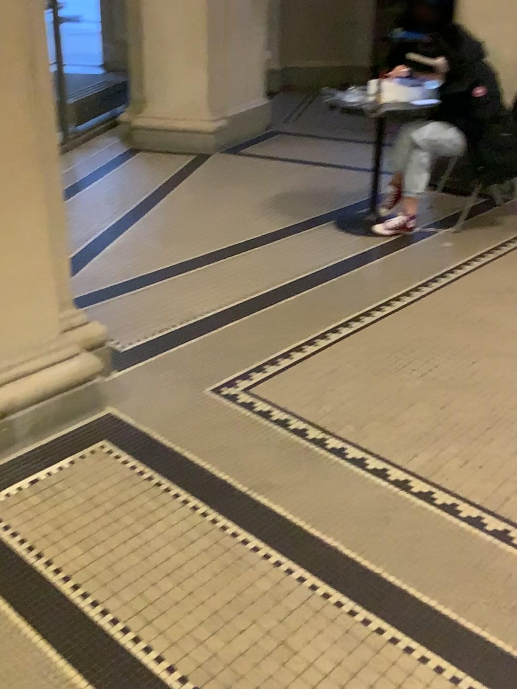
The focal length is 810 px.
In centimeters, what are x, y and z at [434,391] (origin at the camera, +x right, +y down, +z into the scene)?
(64, 17, 296)

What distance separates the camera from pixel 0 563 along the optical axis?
2.11 meters

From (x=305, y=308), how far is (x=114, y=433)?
126cm

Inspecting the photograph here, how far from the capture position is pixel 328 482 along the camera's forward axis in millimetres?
2459

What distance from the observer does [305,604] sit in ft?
6.59

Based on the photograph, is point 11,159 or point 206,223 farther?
point 206,223

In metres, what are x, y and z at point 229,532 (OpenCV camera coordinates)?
(-0.08, 0.52, 2.24)

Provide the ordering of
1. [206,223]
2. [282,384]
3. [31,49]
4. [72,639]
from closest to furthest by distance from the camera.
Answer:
[72,639], [31,49], [282,384], [206,223]

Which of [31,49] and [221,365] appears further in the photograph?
[221,365]

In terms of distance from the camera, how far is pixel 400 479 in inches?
97.7

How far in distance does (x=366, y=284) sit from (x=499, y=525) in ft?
5.72

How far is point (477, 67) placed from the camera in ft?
13.8

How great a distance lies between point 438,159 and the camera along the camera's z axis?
4.36 metres

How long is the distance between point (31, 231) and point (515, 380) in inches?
71.8

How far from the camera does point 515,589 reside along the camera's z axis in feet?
6.79

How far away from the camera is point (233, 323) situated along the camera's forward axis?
345 cm

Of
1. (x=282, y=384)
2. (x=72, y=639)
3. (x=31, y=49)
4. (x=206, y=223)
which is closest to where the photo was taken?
(x=72, y=639)

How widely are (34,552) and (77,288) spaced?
178 centimetres

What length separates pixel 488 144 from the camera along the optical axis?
14.3ft

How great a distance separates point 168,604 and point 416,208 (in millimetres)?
3253

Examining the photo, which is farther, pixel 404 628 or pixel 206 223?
pixel 206 223

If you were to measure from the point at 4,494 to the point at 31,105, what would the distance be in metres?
1.14

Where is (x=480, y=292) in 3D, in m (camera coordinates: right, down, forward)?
(1.04, -0.24, 3.79)
